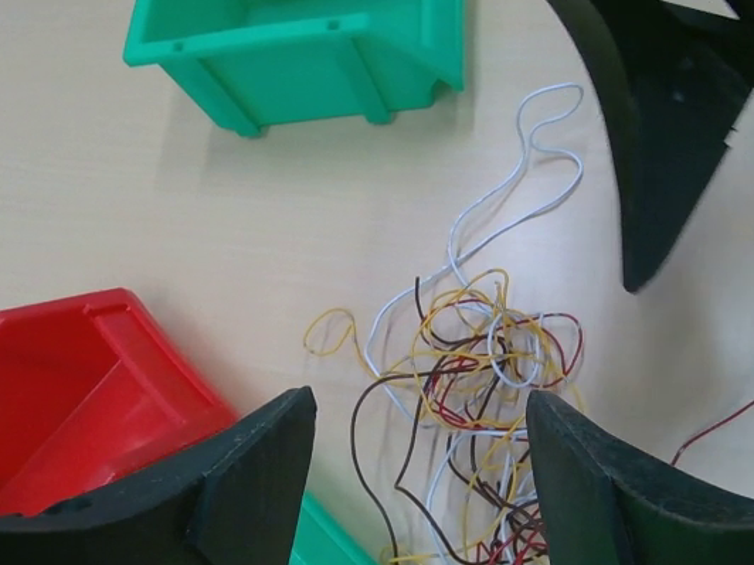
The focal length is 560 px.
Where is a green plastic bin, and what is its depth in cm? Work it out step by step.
Position in the image: (264, 58)
Endpoints: (128, 63), (464, 63)
Apparent span = 464 - 128 = 336 px
Actual span ≈ 18.3 cm
Depth = focal length * actual span / apparent span = 560 * 18.3 / 336 = 30.5 cm
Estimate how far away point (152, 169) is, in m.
0.378
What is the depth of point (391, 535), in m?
0.280
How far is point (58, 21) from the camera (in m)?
0.438
